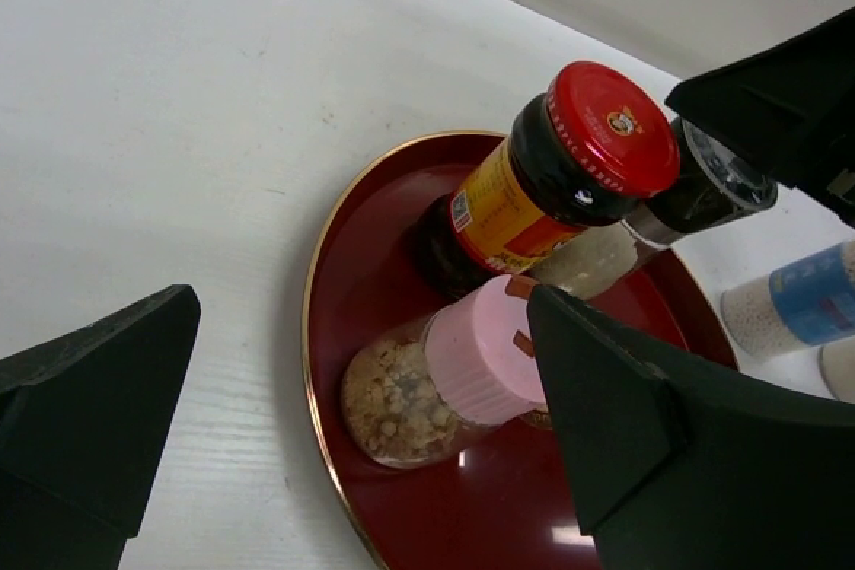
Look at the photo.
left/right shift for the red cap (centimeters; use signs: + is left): -9.8
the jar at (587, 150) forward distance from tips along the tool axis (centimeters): 8.1
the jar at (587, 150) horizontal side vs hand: right
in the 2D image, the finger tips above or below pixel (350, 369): above
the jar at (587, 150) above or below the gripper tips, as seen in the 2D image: above
